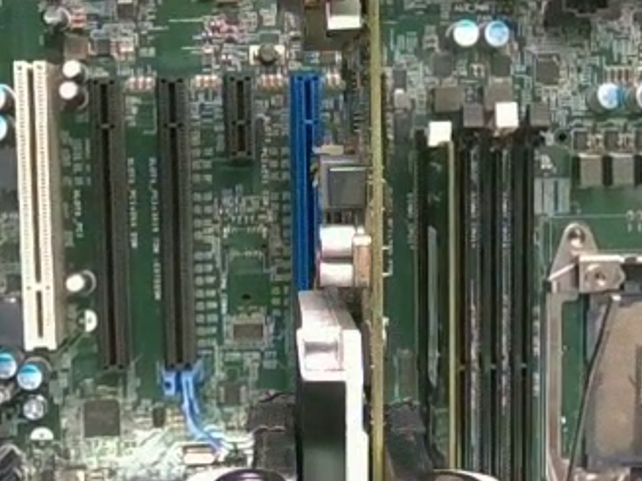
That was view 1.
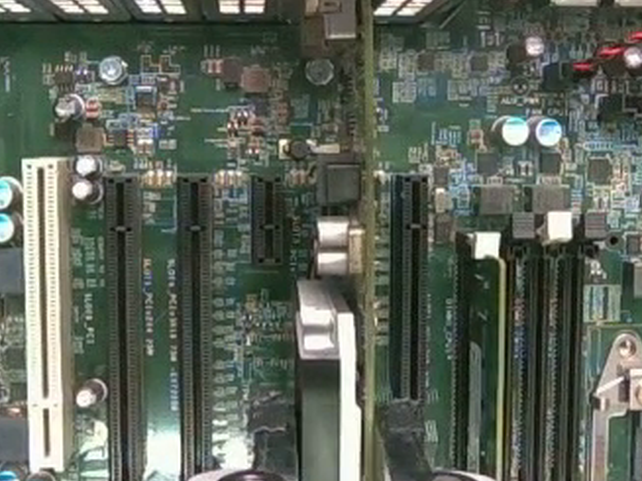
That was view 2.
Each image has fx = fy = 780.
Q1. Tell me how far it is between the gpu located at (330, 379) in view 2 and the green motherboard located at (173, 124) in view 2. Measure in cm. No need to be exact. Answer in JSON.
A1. {"answer_cm": 10}

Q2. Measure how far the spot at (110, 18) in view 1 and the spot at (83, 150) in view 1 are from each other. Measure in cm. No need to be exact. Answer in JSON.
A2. {"answer_cm": 4}

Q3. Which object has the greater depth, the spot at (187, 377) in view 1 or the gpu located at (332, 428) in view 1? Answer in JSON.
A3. {"answer": "spot at (187, 377) in view 1"}

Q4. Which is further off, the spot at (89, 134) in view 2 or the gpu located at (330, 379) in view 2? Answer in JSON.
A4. {"answer": "spot at (89, 134) in view 2"}

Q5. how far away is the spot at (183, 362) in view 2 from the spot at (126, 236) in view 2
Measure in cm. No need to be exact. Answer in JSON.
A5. {"answer_cm": 4}

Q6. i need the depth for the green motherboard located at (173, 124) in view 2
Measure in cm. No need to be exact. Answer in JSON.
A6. {"answer_cm": 22}

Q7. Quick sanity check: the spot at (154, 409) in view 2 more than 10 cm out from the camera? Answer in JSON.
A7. {"answer": true}

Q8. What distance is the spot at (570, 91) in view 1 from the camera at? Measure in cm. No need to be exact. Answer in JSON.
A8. {"answer_cm": 25}

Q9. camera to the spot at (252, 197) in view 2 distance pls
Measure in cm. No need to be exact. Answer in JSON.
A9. {"answer_cm": 22}

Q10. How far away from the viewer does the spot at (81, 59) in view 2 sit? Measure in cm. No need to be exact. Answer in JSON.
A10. {"answer_cm": 21}

